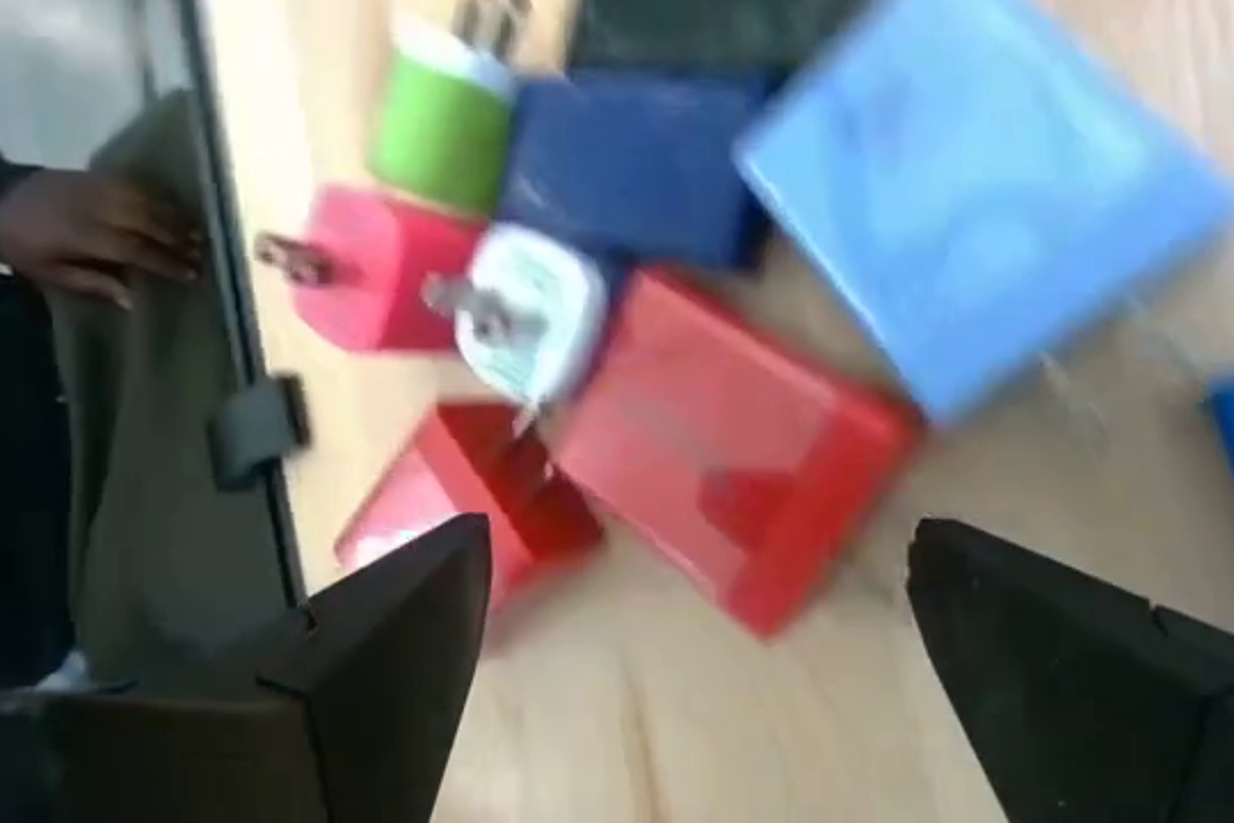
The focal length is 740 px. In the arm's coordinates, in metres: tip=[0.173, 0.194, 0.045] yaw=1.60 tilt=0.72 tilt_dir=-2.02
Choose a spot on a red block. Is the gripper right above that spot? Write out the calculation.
Red block: at (723, 483)
Spot straight below the gripper: (763, 515)
Gap right in the image: about -0.007 m
Gap up in the image: about 0.004 m
Image right, in the arm's axes = (cos(yaw), sin(yaw)) = (cos(1.60), sin(1.60)) = (-0.029, 1.000)
Image up, in the arm's axes = (-sin(yaw), cos(yaw)) = (-1.000, -0.029)
Move = gap right * image right + gap up * image up = -0.007 * (-0.029, 1.000) + 0.004 * (-1.000, -0.029) = (-0.004, -0.007) m
Target = tip + move = (0.173, 0.194) + (-0.004, -0.007) = (0.169, 0.187) m
Distance to move = sqrt((-0.004)^2 + (-0.007)^2) = 0.008 m
Lined up (within 0.02 m)? 0.008 < 0.02, so yes
